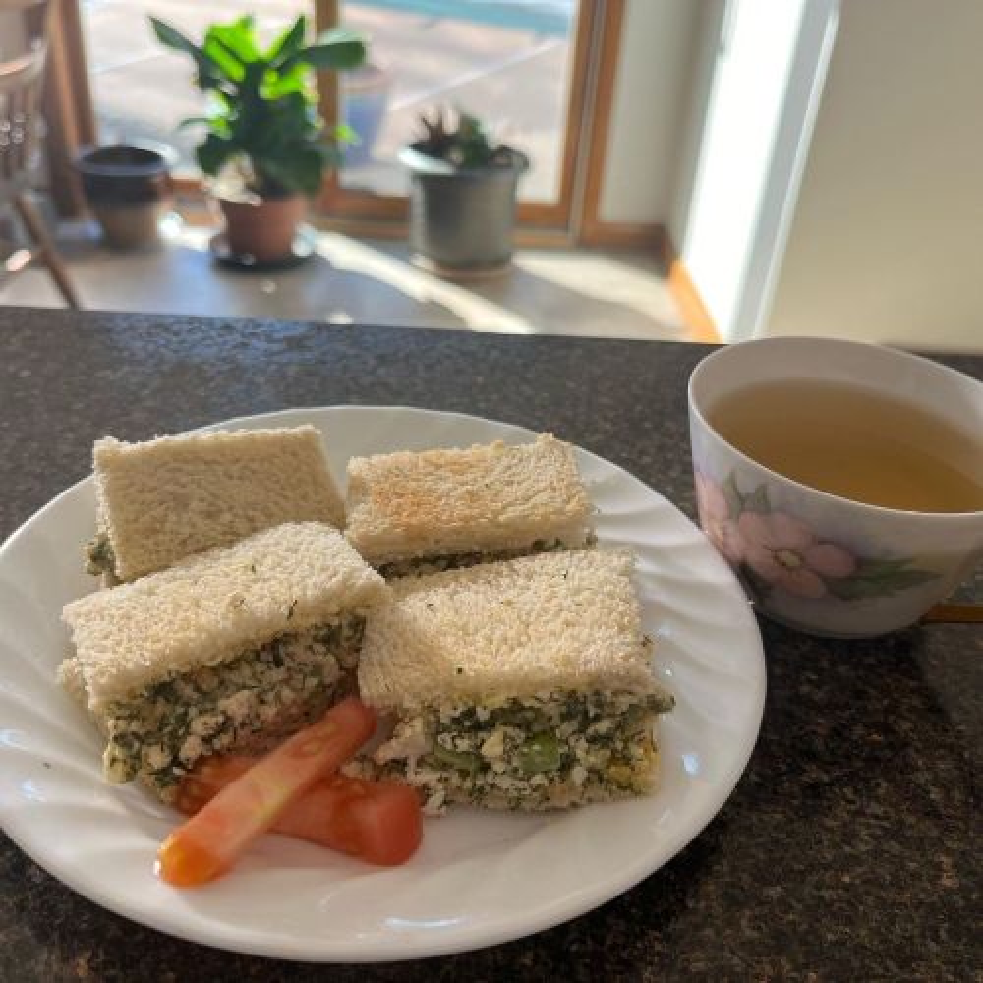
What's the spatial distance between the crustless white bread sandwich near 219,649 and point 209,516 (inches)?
roughly 2.2 in
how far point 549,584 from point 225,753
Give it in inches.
roughly 4.0 in
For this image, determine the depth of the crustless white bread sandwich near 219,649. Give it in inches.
roughly 15.5 in
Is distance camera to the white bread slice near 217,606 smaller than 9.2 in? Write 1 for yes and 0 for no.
0
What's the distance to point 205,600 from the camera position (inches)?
roughly 15.7 in
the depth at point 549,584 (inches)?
roughly 16.5 in
